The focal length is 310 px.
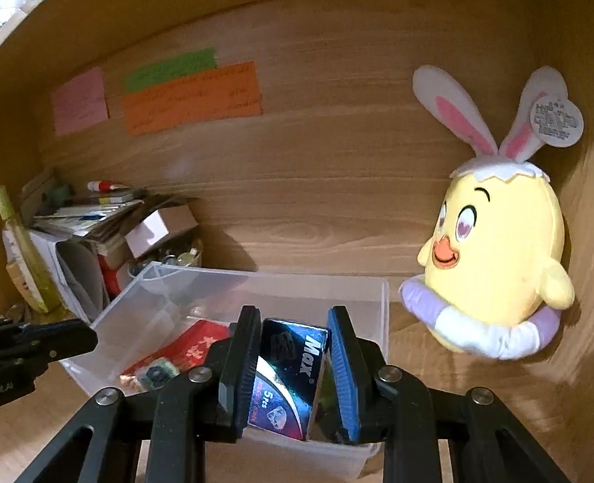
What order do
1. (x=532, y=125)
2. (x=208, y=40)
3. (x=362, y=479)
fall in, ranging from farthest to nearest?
(x=208, y=40) > (x=532, y=125) > (x=362, y=479)

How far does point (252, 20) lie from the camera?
0.895ft

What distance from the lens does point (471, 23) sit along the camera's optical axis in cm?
22.0

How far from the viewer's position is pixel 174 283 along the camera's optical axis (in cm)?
33.1

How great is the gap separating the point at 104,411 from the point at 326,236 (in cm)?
34.4

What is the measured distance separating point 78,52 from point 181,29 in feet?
0.478

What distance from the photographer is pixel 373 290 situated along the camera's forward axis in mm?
274

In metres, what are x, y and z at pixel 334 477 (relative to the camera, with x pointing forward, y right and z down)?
(0.178, 0.029, 0.175)

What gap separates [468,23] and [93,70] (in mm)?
492

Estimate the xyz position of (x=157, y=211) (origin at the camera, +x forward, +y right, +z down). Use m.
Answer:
(0.345, -0.168, -0.036)

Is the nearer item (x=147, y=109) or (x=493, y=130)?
(x=493, y=130)

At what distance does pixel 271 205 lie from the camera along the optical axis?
383 millimetres

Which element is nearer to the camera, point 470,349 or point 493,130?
point 470,349

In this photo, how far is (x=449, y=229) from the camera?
0.242 m

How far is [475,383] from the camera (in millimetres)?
228

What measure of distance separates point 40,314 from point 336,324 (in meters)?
0.501

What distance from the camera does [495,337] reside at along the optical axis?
18.1cm
